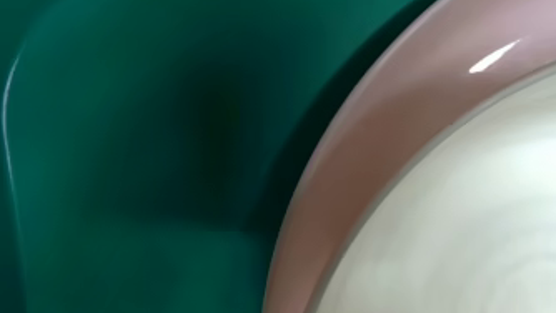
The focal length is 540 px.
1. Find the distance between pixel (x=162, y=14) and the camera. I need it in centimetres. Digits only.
12.3
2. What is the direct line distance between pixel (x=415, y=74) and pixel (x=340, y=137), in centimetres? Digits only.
2.1
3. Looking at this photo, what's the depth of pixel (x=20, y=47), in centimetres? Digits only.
12.4
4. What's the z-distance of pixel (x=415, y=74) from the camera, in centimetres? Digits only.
11.1
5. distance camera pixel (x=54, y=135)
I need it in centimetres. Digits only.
12.7
